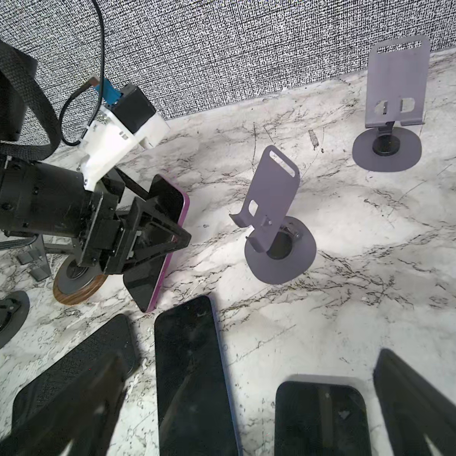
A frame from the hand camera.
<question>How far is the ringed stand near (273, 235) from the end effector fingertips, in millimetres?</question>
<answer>About 154 millimetres from the ringed stand near (273, 235).</answer>
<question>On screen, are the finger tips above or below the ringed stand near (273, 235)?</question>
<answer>The finger tips appear below the ringed stand near (273, 235) in the camera image.</answer>
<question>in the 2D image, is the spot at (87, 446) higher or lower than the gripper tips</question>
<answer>In the 2D image, the spot at (87, 446) appears lower than the gripper tips.</answer>
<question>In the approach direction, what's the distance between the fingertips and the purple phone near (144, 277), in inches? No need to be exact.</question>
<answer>7 inches or so.</answer>
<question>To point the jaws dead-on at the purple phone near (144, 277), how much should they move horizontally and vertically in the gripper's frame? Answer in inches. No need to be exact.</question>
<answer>You'd move 5 inches left and 4 inches down.</answer>
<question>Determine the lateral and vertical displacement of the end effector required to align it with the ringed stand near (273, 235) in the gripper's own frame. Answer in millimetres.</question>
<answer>The gripper should go 18 millimetres right and 31 millimetres down.</answer>
